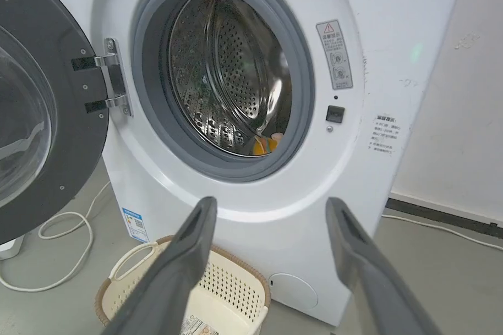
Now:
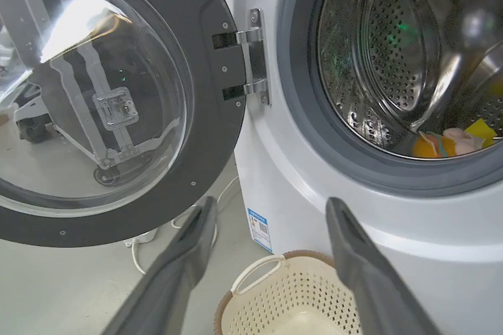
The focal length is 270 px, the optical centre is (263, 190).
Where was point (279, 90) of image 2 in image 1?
[138, 104]
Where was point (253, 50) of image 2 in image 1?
[112, 72]
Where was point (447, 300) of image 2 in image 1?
[271, 249]
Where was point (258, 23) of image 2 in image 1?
[114, 50]
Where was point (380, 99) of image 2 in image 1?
[233, 109]
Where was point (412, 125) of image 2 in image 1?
[257, 129]
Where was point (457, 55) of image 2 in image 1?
[279, 80]
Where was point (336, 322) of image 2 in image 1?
[206, 288]
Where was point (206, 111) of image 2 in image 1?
[69, 123]
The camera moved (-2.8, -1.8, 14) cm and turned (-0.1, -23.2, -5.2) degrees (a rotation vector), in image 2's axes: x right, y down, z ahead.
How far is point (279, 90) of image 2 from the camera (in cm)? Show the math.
Same point in image 1: (138, 104)
Lens distortion: small
Without the rotation = (138, 104) rotated by (0.1, 23.2, 5.2) degrees = (262, 106)
Shift in x = 262 − 279 = -17 px
Pixels from centre = 262 − 263 = -1 px
Depth = (focal length × move right − pixels from centre × move ahead) ÷ shift = (270 × (-2.8) − (-1) × 14) ÷ (-17) = (-756 − (-14)) ÷ (-17) = -742 ÷ (-17) = 43.6 cm
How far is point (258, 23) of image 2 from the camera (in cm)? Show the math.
Same point in image 1: (114, 50)
Lens distortion: small
Without the rotation = (114, 50) rotated by (0.1, 23.2, 5.2) degrees = (247, 58)
Shift in y = 58 − 23 = 35 px
Pixels from centre = 58 − 190 = -132 px
Depth = (focal length × move down − pixels from centre × move ahead) ÷ shift = (270 × (-1.8) − (-132) × 14) ÷ 35 = (-486 − (-1848)) ÷ 35 = 1362 ÷ 35 = 38.9 cm
